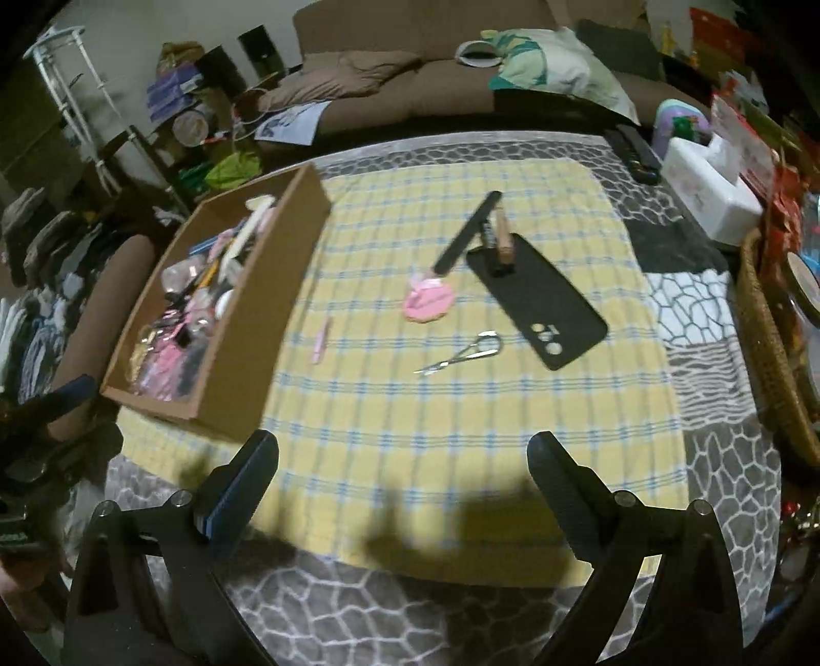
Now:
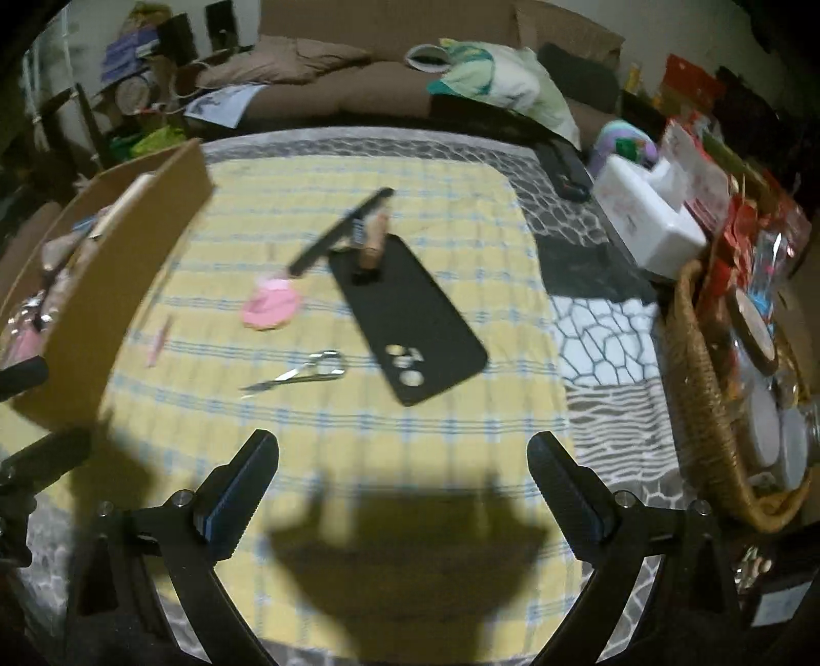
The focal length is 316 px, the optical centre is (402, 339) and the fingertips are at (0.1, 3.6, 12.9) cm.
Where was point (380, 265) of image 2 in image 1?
[514, 260]
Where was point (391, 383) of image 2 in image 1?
[540, 353]
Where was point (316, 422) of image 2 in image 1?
[487, 390]
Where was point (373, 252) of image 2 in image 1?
[507, 250]
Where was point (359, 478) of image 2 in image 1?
[527, 429]
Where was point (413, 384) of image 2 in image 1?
[555, 353]
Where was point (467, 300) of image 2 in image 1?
[583, 283]
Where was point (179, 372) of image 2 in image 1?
[349, 364]
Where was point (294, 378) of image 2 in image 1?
[462, 358]
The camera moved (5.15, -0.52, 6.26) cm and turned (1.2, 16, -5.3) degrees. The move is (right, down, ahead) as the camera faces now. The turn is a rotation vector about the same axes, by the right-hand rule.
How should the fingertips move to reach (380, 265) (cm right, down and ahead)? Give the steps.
Match in image 1: (514, 260)
Lens distortion: too large to triangulate
Estimated depth ~ 27.9 cm
Right of the camera ~ -2.0 cm
Down from the camera ~ -6.7 cm
Offset = (right, down, depth) - fingertips = (-2.0, -6.7, 27.9) - (0.1, 3.6, 12.9) = (-2.1, -10.3, 15.0) cm
Between the fingers? no
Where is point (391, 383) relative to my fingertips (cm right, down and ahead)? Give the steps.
Match in image 1: (540, 353)
Lens distortion: too large to triangulate
Estimated depth ~ 22.2 cm
Right of the camera = (x - centre x) * depth / focal length = (391 - 402) * 22.2 / 316 = -0.8 cm
Down from the camera = (y - centre y) * depth / focal length = (383 - 339) * 22.2 / 316 = 3.1 cm
Offset = (right, down, depth) - fingertips = (-0.8, 3.1, 22.2) - (0.1, 3.6, 12.9) = (-0.9, -0.5, 9.3) cm
Between the fingers? no
